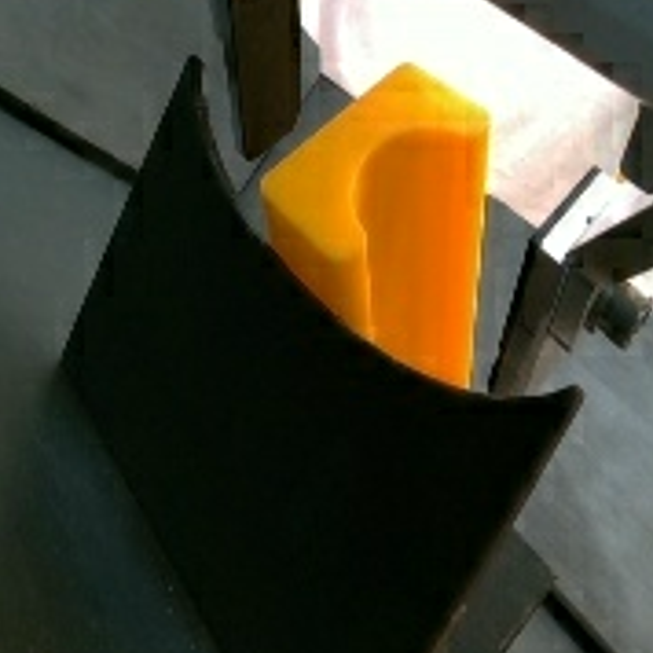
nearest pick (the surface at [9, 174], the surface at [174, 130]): surface at [174, 130]
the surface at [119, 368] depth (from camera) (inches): 6.0
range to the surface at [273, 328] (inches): 4.9
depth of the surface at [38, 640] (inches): 3.7
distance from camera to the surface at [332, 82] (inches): 23.8
